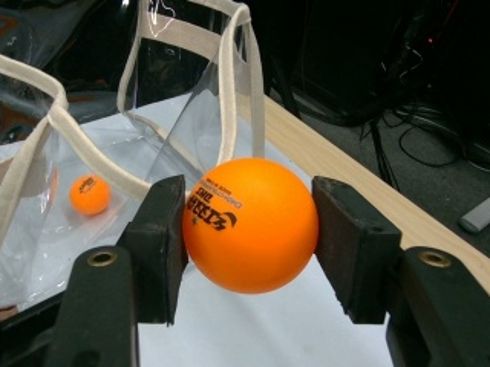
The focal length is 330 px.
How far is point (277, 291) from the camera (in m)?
0.29
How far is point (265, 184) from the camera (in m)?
0.09
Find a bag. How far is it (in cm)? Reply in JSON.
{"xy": [89, 149], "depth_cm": 14.4}
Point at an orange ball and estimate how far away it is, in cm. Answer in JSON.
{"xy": [250, 224], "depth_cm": 8.5}
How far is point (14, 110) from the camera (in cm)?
32.9
